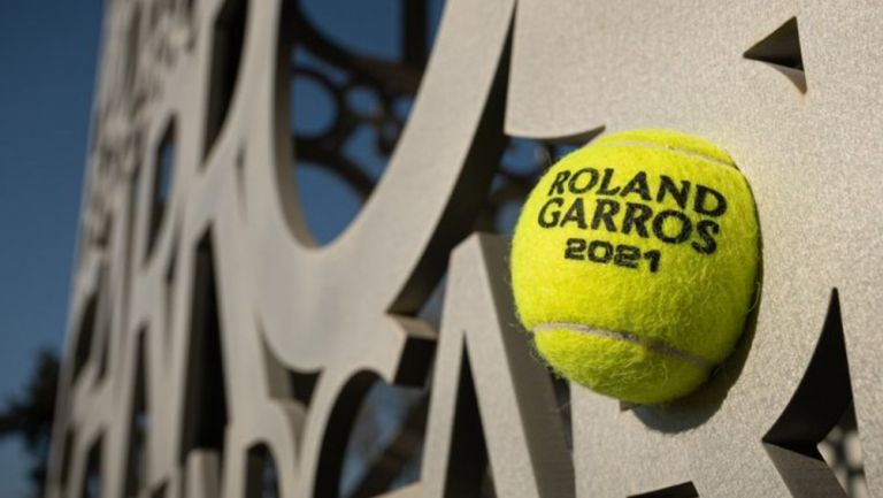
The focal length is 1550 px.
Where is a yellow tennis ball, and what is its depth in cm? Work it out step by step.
Position in the image: (637, 263)
Opposite edges: (607, 395), (669, 132)
Size in pixels = √((669 − 607)² + (395 − 132)²) = 270 px
Actual size ≈ 6.7 cm
Depth = focal length × actual size / size in pixels = 1550 × 6.7 / 270 = 38.5 cm
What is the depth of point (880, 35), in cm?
36.4
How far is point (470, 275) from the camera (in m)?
0.529
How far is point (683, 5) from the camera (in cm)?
43.4
